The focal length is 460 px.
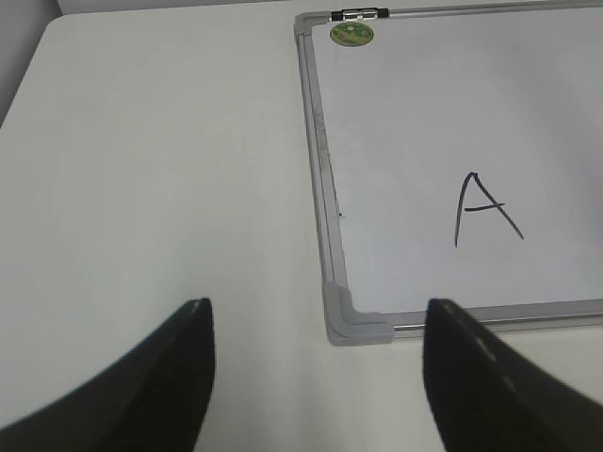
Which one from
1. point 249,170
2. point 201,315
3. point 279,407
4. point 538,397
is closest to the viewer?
point 538,397

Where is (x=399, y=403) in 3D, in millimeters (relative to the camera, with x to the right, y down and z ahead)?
(65, 128, 310)

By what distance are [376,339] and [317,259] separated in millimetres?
80

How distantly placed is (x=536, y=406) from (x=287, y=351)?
272 mm

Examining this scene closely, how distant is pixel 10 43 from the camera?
562 mm

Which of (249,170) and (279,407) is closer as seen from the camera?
(279,407)

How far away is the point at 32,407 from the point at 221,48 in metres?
0.423

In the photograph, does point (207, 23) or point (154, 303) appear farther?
point (207, 23)

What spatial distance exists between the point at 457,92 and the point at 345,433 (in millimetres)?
364

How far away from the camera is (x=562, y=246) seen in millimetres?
378

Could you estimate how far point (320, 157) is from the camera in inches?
17.49

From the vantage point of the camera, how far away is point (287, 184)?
0.430 meters

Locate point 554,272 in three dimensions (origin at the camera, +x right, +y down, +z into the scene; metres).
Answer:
(0.196, 0.048, 0.363)

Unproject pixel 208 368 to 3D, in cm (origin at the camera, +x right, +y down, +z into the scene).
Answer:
(-2.4, 4.0, 11.8)

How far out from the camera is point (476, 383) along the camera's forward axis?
88 mm

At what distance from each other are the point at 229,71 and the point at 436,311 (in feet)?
1.568

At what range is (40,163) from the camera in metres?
0.452

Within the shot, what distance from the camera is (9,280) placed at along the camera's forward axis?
1.221 ft

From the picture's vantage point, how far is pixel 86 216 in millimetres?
410

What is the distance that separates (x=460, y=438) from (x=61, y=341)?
1.059 feet

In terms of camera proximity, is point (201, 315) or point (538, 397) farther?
point (201, 315)

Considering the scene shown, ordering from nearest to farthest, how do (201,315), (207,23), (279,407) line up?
(201,315), (279,407), (207,23)

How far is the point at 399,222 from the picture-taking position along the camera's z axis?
396 millimetres
